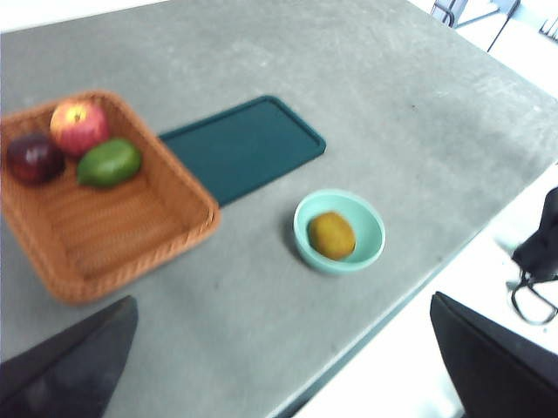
In camera coordinates, the point at (364,387) has a depth of 44.4 centimetres.
The distance from the camera to the point at (76,133) is 49.8 centimetres.
The distance from the camera to the point at (211,122) exceeds that to the point at (330,219) by 13.2 centimetres.
The segment joining the point at (364,387) and the point at (76,133) has a length of 46.0 centimetres.
